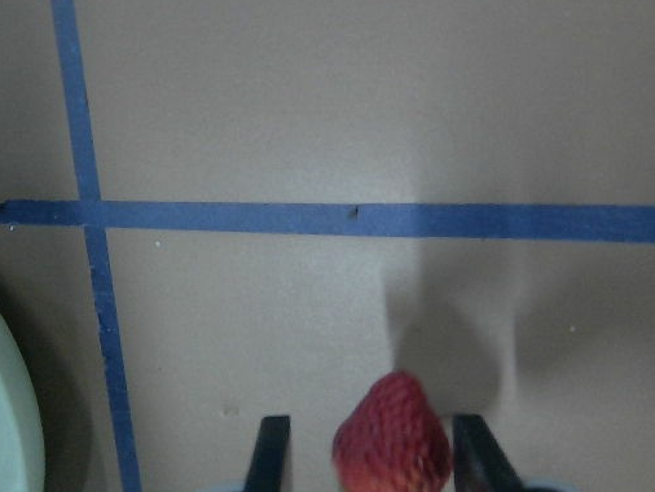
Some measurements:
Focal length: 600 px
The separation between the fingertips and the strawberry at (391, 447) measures 0.8 cm.
